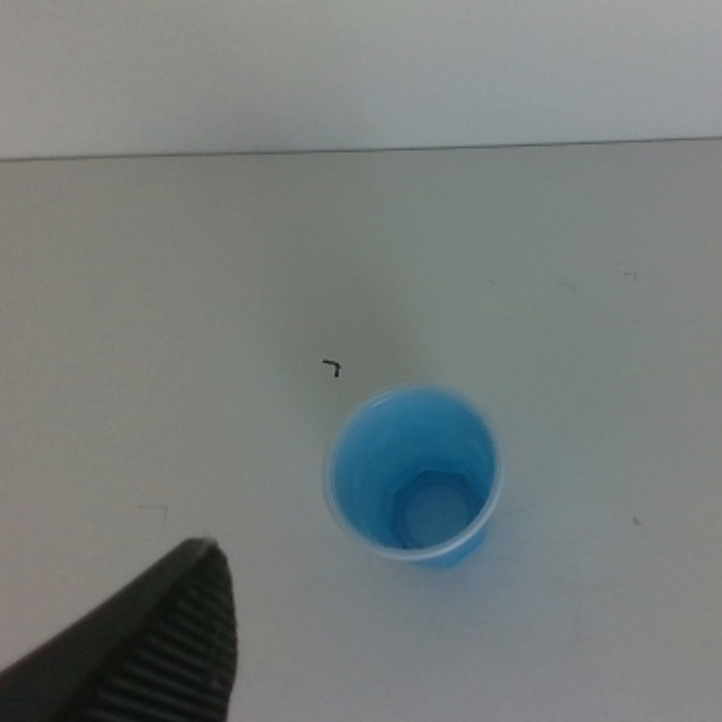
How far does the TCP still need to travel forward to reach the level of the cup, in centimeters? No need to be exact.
28 cm
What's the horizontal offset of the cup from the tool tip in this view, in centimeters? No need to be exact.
left by 3 cm
